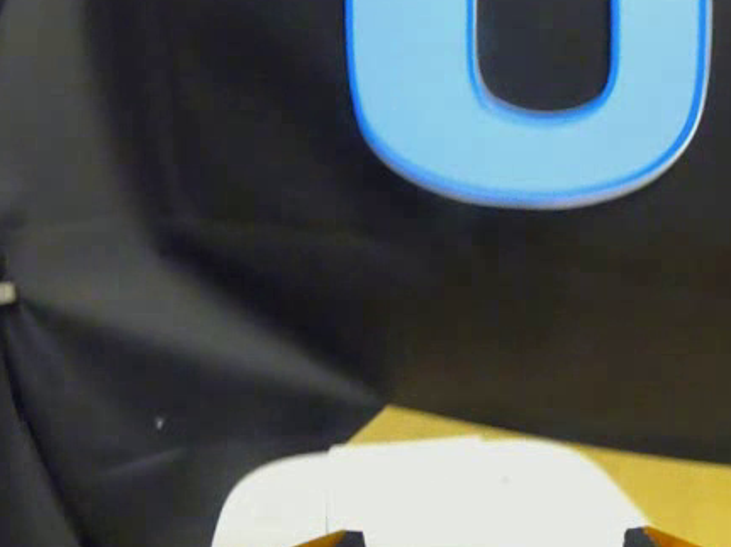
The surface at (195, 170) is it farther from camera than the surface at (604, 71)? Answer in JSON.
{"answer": true}
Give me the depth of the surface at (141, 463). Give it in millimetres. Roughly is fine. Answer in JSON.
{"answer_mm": 673}
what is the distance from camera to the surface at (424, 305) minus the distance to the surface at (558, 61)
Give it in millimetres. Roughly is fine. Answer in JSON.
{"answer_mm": 177}
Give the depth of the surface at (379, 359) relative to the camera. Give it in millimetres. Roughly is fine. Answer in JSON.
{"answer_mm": 617}
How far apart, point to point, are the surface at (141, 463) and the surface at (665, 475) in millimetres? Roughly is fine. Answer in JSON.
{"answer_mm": 673}
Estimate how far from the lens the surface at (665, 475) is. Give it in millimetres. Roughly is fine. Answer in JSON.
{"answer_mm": 489}
